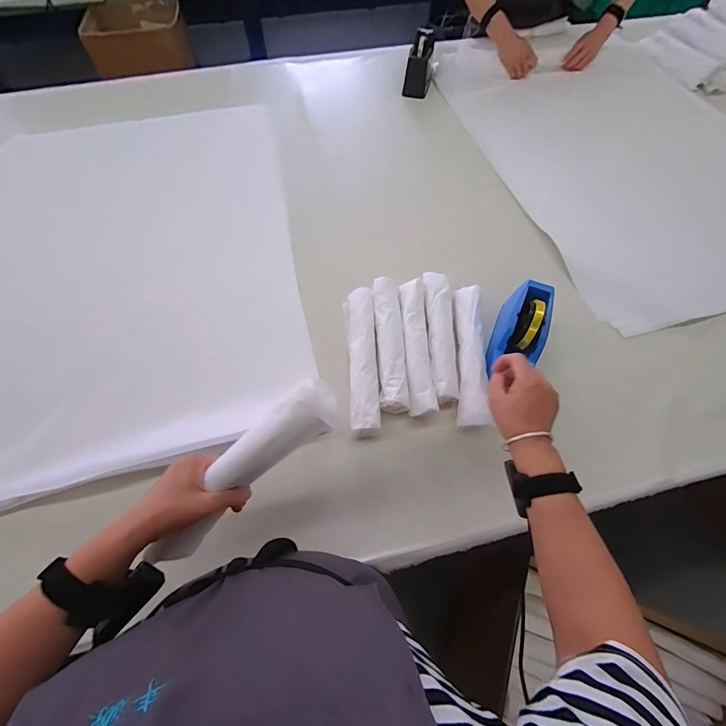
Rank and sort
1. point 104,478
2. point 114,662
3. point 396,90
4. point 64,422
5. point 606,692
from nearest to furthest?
point 114,662 → point 606,692 → point 104,478 → point 64,422 → point 396,90

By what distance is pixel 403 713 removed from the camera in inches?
8.18

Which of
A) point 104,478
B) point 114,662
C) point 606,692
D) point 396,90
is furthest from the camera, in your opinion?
point 396,90

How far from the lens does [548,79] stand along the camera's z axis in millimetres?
1093

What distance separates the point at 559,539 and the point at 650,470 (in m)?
0.337

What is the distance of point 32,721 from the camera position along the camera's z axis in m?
0.191

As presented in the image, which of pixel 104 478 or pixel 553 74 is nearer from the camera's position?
pixel 104 478

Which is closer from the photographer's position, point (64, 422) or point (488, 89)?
point (64, 422)

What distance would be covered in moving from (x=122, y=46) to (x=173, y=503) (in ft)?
6.430

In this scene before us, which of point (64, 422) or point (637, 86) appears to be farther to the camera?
point (637, 86)

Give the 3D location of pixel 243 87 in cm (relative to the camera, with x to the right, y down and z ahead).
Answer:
(-36.5, -84.4, 104.9)

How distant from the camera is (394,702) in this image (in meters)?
0.214

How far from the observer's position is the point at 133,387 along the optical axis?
2.240 ft

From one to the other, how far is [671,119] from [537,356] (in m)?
1.022

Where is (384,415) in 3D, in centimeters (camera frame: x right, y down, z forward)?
(3.9, 9.2, 60.5)

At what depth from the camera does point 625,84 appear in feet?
3.491

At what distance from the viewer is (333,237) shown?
833 mm

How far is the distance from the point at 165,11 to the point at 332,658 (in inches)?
94.31

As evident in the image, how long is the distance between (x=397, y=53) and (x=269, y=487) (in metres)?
1.393

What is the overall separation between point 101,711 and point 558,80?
1615 mm

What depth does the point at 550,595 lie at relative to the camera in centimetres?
35.3

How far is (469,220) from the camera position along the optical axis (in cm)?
86.0

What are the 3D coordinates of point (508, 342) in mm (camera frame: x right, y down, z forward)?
(255, -37, 599)
